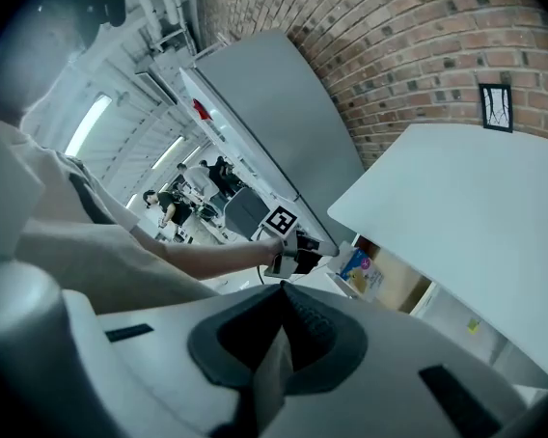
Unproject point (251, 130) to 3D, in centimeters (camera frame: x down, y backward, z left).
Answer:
(-39.8, -59.9, 10.7)

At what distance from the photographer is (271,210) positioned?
0.326 metres

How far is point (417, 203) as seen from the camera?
9.97 inches

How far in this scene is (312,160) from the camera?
2.407 feet

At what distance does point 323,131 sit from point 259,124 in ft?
1.166

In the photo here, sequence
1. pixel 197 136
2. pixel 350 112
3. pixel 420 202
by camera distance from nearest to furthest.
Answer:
1. pixel 420 202
2. pixel 350 112
3. pixel 197 136

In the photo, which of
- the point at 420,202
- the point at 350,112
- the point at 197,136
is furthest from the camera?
the point at 197,136

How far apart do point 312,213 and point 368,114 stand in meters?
0.652

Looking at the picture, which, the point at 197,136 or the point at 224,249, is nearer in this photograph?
the point at 224,249

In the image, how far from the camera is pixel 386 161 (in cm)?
40.8

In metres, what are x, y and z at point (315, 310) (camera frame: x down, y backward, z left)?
(0.050, -0.071, -0.022)

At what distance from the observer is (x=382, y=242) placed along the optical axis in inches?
10.57

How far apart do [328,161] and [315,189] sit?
0.594ft

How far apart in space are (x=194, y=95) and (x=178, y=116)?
364.7 centimetres

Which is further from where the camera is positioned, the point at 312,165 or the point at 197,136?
the point at 197,136

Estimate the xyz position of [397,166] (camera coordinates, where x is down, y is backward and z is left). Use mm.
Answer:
(-167, -359, -394)

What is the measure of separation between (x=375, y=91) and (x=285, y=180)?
63.8 cm

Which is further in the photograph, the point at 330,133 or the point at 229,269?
the point at 330,133

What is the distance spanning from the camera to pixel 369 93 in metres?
0.482

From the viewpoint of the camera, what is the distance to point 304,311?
8.0cm

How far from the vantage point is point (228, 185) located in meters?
3.388

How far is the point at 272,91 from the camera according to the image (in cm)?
55.2

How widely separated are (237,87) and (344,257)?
30.53 inches
